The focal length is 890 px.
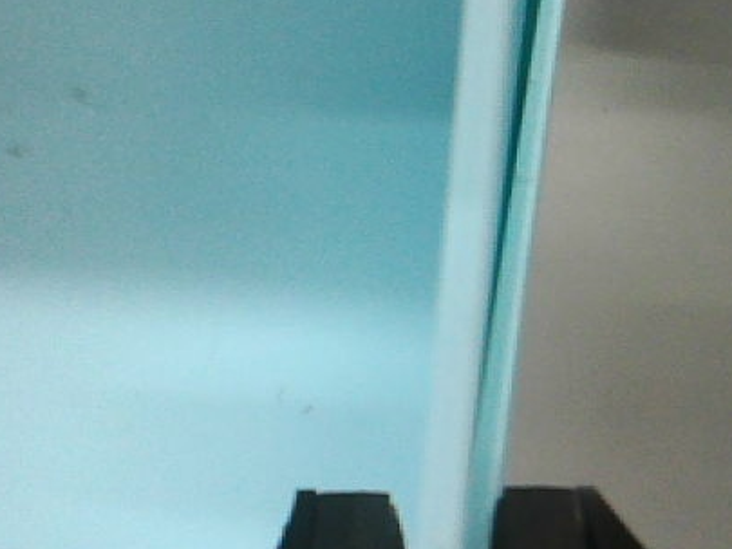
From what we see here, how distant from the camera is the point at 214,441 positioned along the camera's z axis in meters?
0.24

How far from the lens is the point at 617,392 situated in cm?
138.7

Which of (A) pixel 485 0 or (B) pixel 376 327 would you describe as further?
(B) pixel 376 327

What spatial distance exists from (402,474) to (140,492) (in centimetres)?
7.0

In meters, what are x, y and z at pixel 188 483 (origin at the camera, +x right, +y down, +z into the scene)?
(-0.047, 0.056, 0.244)

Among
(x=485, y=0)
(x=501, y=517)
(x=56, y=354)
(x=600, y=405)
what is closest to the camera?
(x=501, y=517)

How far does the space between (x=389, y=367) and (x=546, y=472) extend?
1.19 meters

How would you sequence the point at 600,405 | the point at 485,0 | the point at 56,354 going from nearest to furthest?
the point at 485,0
the point at 56,354
the point at 600,405

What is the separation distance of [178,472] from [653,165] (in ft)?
5.13

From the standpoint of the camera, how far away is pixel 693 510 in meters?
1.23

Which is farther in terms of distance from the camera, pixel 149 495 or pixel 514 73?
pixel 149 495

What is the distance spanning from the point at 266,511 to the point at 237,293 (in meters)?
0.06

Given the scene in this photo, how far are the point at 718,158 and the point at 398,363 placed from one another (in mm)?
1544

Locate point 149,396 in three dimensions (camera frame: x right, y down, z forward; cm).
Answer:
(-5.7, 3.3, 24.4)

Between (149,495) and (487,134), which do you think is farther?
(149,495)

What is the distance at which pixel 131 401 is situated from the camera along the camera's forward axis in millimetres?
243

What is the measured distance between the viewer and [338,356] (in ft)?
0.83

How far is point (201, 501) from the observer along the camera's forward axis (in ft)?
0.80

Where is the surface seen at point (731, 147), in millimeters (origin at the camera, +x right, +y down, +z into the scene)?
(682, -239, 1643)

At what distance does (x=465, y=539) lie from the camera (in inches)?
4.06

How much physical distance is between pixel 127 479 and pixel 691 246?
144.3 cm

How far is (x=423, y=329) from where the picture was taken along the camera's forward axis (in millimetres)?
257

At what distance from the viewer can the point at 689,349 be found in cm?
140.1
